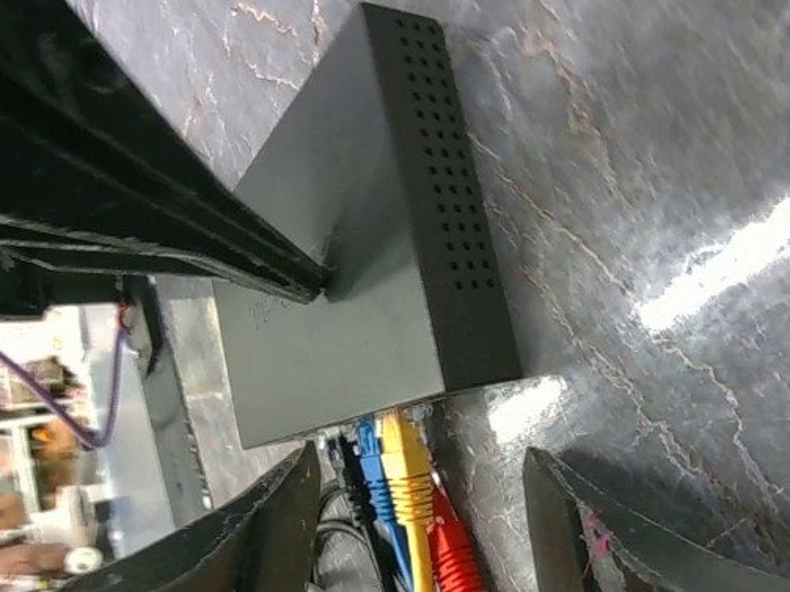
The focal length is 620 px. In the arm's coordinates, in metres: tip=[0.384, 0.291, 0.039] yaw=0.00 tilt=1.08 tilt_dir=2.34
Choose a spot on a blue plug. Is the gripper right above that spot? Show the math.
Blue plug: pixel (376, 471)
Going straight down, the gripper lands at: (507, 443)
Gap right in the picture ≈ -0.040 m
Gap up in the picture ≈ -0.015 m
Picture right, in the arm's axes = (cos(yaw), sin(yaw)) = (cos(0.00), sin(0.00)) = (1.000, 0.000)
Picture up, in the arm's axes = (-sin(yaw), cos(yaw)) = (0.000, 1.000)
Move = gap right * picture right + gap up * picture up = -0.040 * (1.000, 0.000) + (-0.015) * (0.000, 1.000) = (-0.040, -0.015) m
Goal = tip + move = (0.384, 0.291) + (-0.040, -0.015) = (0.344, 0.276) m
Length of the move = sqrt((-0.040)^2 + (-0.015)^2) = 0.043 m
Lined up (within 0.02 m)? 0.043 >= 0.02, so no
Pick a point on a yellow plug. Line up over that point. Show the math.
Yellow plug: pixel (405, 459)
Going straight down, the gripper lands at: (507, 443)
Gap right in the picture ≈ -0.024 m
Gap up in the picture ≈ -0.007 m
Picture right, in the arm's axes = (cos(yaw), sin(yaw)) = (cos(0.00), sin(0.00)) = (1.000, 0.000)
Picture up, in the arm's axes = (-sin(yaw), cos(yaw)) = (0.000, 1.000)
Move = gap right * picture right + gap up * picture up = -0.024 * (1.000, 0.000) + (-0.007) * (0.000, 1.000) = (-0.024, -0.007) m
Goal = tip + move = (0.384, 0.291) + (-0.024, -0.007) = (0.360, 0.284) m
Length of the move = sqrt((-0.024)^2 + (-0.007)^2) = 0.025 m
Lined up already (within 0.02 m)? 0.025 >= 0.02, so no
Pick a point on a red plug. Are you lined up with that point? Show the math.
Red plug: pixel (457, 566)
Going straight down, the gripper lands at: (507, 443)
Gap right in the picture ≈ -0.012 m
Gap up in the picture ≈ -0.038 m
Picture right, in the arm's axes = (cos(yaw), sin(yaw)) = (cos(0.00), sin(0.00)) = (1.000, 0.000)
Picture up, in the arm's axes = (-sin(yaw), cos(yaw)) = (0.000, 1.000)
Move = gap right * picture right + gap up * picture up = -0.012 * (1.000, 0.000) + (-0.038) * (0.000, 1.000) = (-0.012, -0.038) m
Goal = tip + move = (0.384, 0.291) + (-0.012, -0.038) = (0.372, 0.253) m
Length of the move = sqrt((-0.012)^2 + (-0.038)^2) = 0.040 m
Lined up (within 0.02 m)? 0.040 >= 0.02, so no
